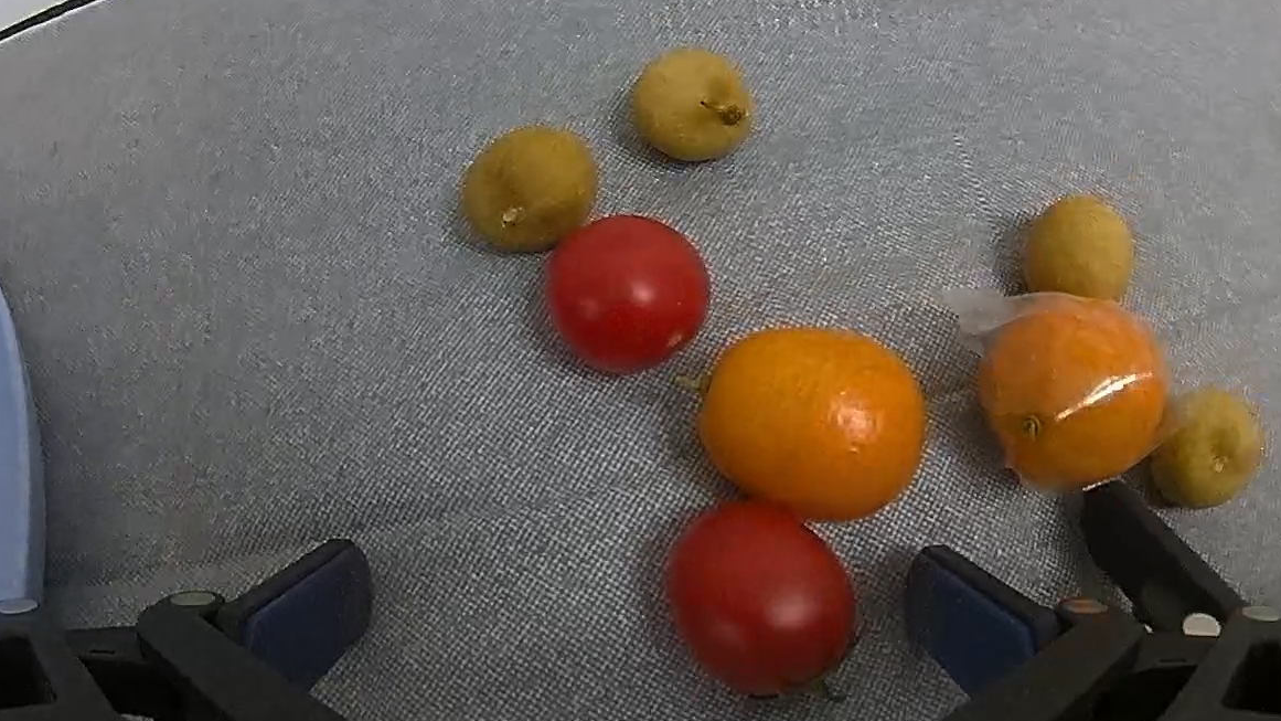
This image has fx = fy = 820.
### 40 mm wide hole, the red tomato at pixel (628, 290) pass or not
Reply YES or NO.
YES.

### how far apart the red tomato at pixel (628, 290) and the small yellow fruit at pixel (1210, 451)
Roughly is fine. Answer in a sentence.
distance from the red tomato at pixel (628, 290) to the small yellow fruit at pixel (1210, 451) is roughly 125 mm

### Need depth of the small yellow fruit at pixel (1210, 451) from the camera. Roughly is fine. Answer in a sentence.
The range from the camera to the small yellow fruit at pixel (1210, 451) is 140 mm.

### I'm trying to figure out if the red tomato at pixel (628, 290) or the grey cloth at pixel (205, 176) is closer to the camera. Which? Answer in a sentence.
Looking at the red tomato at pixel (628, 290) and the grey cloth at pixel (205, 176), the camera sits closer to the red tomato.

